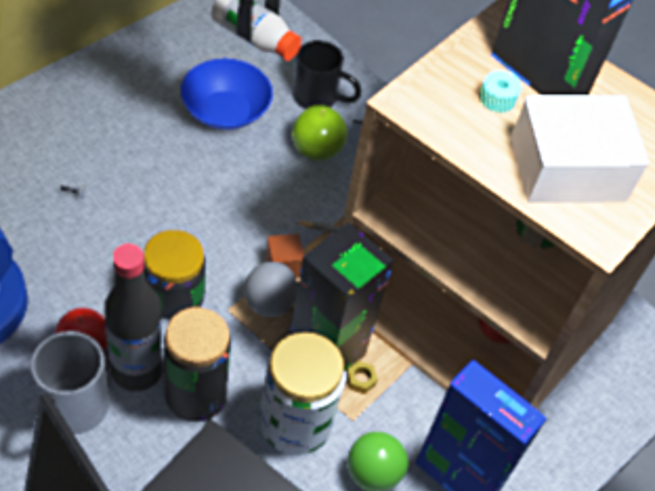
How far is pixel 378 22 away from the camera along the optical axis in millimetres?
2877

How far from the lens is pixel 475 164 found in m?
0.977

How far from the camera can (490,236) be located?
1144 millimetres

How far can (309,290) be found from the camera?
3.615 feet

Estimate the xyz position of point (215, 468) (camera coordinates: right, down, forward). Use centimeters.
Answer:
(-12.2, 24.3, 111.7)

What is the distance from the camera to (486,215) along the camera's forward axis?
3.810 feet

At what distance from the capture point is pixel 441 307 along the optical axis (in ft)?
4.218

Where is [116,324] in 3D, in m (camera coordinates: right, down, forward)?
(-0.221, 0.082, 1.073)

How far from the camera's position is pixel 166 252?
1190mm

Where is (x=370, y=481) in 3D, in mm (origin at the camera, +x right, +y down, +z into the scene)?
(46, 253, 1105)

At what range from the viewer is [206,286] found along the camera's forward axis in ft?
4.203

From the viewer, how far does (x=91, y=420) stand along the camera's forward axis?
113.4 cm
